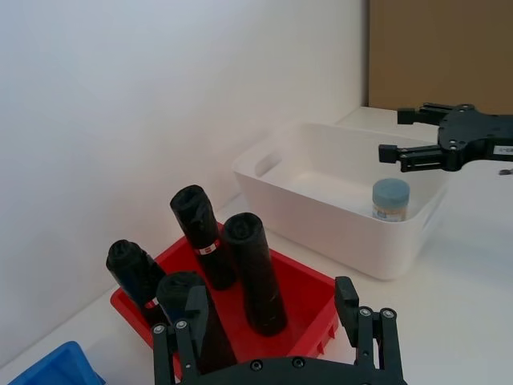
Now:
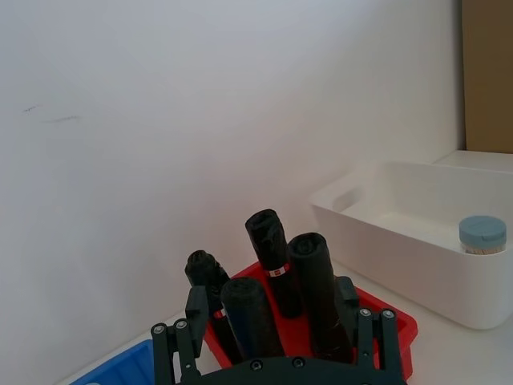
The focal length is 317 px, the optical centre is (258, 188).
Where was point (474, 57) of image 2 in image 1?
[379, 16]
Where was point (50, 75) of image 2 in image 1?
out of view
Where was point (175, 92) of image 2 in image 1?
[64, 44]
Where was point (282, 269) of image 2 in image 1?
[213, 245]
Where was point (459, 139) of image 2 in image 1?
[363, 95]
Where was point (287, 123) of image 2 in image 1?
[204, 82]
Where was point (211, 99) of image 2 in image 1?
[113, 55]
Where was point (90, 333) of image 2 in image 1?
out of view
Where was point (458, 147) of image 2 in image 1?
[362, 103]
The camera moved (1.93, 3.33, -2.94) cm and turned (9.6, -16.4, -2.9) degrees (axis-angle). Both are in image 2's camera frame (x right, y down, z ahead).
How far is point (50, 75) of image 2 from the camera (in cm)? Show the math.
Match in image 1: out of view, so can't triangulate
Estimated depth ≈ 39.6 cm
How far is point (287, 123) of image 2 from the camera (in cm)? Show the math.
Match in image 1: (204, 82)
Lens distortion: small
Without the rotation = (204, 82) rotated by (-9.6, 16.4, 2.9) degrees = (300, 139)
Parallax in y = 139 - 123 = 16 px
Pixels from centre = 139 - 188 = -49 px
Depth = (focal length × move down - pixels from centre × move ahead) / parallax = (317 × 3.33 - (-49) × (-2.94)) / 16 = (1055.61 - 144.06) / 16 = 911.55 / 16 = 57.0 cm
